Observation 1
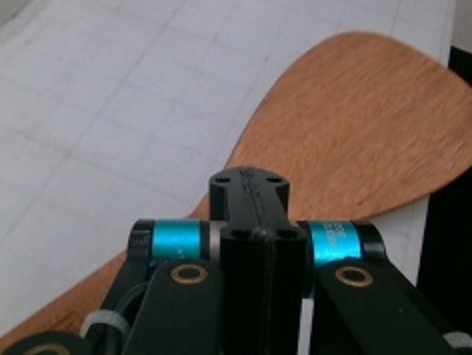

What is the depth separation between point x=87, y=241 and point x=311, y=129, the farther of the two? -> roughly 0.033 metres
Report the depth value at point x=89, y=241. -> roughly 0.134 metres
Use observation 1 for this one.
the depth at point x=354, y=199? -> roughly 0.153 metres
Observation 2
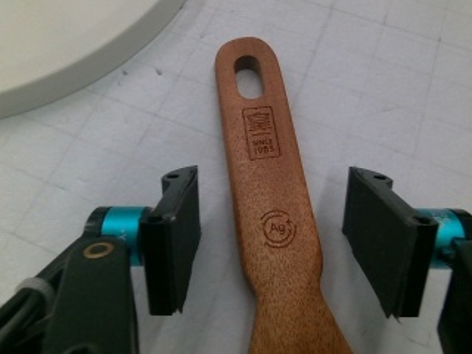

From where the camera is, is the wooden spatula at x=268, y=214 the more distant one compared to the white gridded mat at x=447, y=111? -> nope
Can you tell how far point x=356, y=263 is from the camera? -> roughly 0.104 metres
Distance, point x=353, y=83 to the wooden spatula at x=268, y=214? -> roughly 0.068 metres
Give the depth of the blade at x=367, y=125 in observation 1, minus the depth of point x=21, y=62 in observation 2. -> 0.052 metres
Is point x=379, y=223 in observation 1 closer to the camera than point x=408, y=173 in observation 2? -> nope
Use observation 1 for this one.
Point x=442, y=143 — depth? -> roughly 0.170 metres
